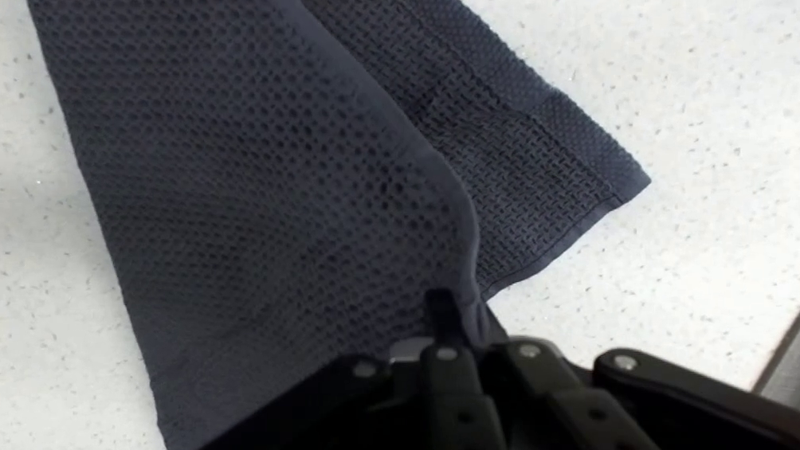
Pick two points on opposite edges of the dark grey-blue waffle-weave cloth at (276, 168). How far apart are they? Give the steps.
Actual size ≈ 21.8 cm
Endpoints: (100, 223), (547, 84)
Apparent size = √((547 - 100)² + (223 - 84)²) = 468 px
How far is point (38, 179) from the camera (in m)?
0.291
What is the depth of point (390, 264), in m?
0.188
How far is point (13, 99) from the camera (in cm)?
27.2
